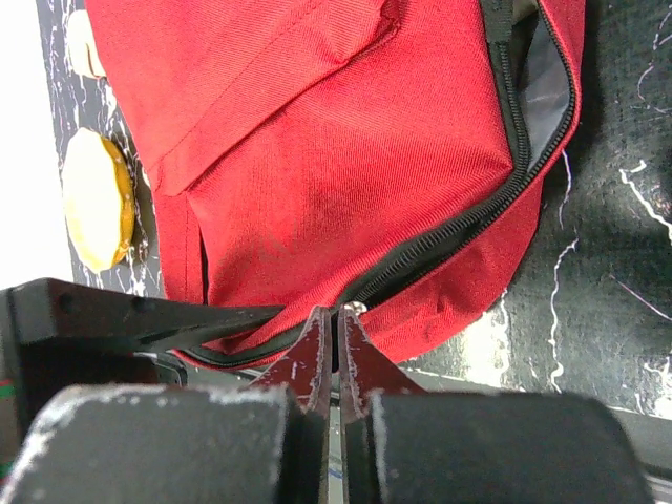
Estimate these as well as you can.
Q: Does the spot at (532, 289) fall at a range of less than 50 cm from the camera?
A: Yes
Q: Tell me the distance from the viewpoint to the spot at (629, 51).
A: That's 18.7 cm.
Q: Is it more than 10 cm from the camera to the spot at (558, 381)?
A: Yes
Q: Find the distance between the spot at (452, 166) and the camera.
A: The spot at (452, 166) sits about 17.1 cm away.
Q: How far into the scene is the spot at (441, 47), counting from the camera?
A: That's 17.0 cm.
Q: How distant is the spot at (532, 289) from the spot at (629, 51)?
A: Around 12.2 cm.
